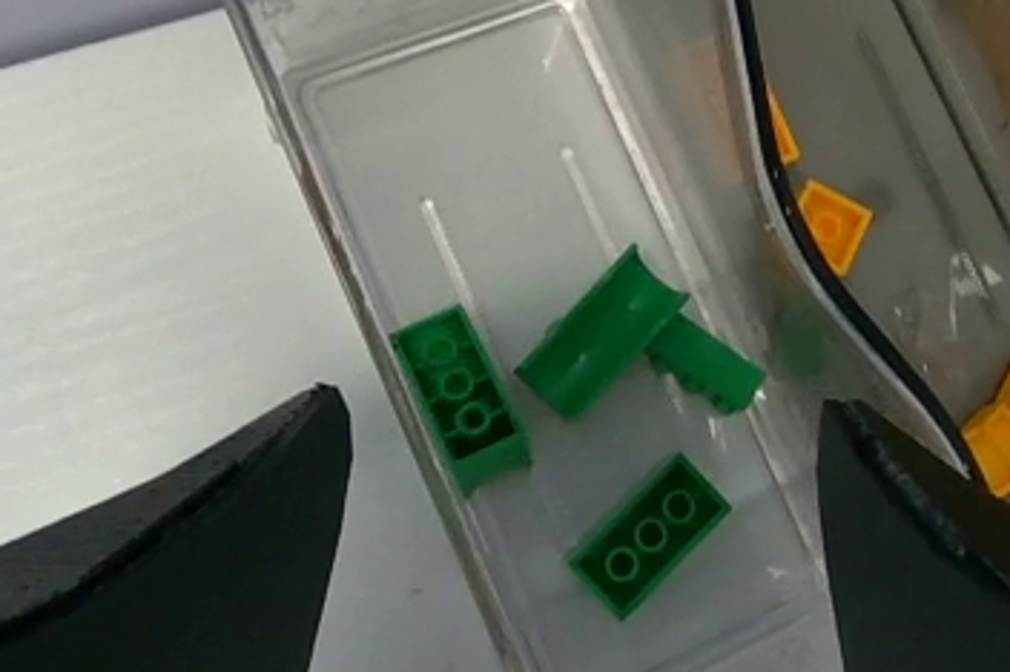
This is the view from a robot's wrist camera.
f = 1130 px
| the green lego at (440,348) estimated length (inches) | 1.4 |
| the green lego at (440,348) - width (inches) | 0.6 |
